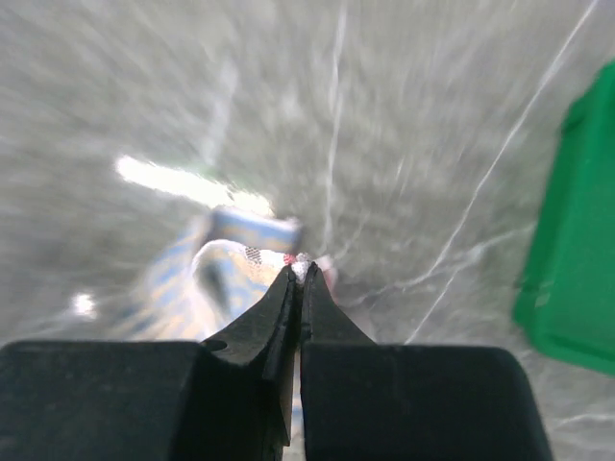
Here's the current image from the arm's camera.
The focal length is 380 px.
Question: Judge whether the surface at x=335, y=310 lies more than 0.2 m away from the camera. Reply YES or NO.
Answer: NO

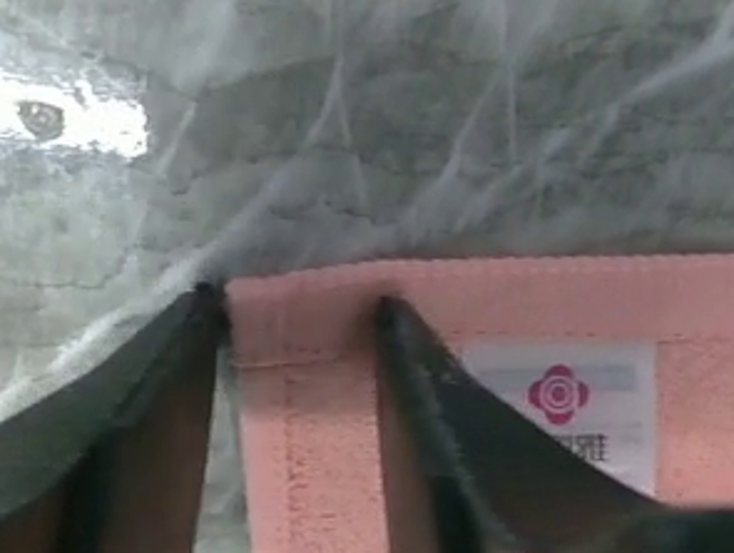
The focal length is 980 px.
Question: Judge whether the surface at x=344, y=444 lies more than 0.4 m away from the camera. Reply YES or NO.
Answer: NO

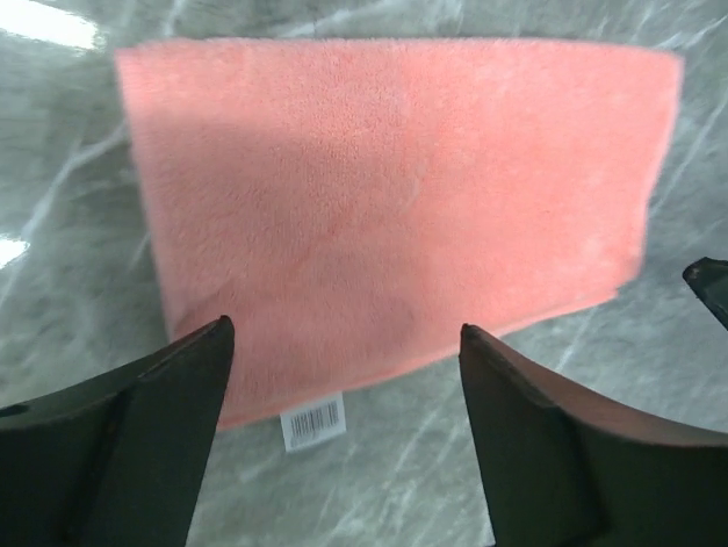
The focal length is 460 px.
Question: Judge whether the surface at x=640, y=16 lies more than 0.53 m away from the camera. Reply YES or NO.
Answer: NO

